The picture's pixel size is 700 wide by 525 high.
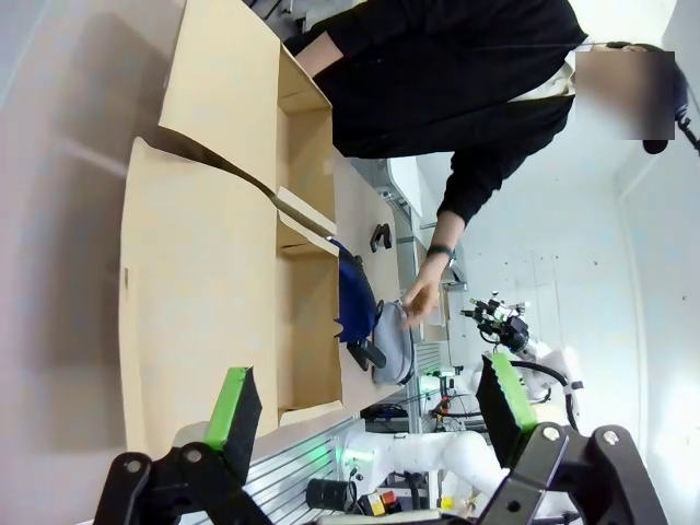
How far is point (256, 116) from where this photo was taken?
413mm

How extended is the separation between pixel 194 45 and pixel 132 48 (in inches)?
3.84

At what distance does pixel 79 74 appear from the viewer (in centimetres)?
27.5

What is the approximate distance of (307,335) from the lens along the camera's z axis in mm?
607

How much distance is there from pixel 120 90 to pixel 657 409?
3.573 metres

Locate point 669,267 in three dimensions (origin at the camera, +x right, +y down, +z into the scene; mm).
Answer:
(2442, -8, 2329)

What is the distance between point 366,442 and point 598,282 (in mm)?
2879

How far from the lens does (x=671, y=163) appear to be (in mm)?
2212

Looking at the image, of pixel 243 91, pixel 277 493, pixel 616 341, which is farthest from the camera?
pixel 616 341

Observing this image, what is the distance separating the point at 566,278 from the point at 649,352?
3.292ft

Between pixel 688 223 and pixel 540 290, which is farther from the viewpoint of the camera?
pixel 540 290

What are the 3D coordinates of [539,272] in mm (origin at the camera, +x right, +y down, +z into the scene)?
(1667, 39, 3220)

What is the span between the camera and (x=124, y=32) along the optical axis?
32.2cm

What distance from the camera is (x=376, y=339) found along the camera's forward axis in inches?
38.74

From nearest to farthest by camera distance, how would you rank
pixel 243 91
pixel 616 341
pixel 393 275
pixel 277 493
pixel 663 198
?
pixel 243 91 < pixel 277 493 < pixel 393 275 < pixel 663 198 < pixel 616 341

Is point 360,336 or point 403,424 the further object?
point 403,424

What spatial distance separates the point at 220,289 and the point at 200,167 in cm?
10.8

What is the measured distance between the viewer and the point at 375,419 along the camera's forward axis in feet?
7.830

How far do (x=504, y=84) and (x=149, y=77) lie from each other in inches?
25.78

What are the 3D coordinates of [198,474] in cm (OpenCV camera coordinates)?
(-3.7, 5.1, 8.4)

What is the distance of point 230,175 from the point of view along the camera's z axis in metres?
0.359

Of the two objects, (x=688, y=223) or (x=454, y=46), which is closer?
(x=454, y=46)

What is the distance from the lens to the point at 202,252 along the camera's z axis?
31.6 centimetres
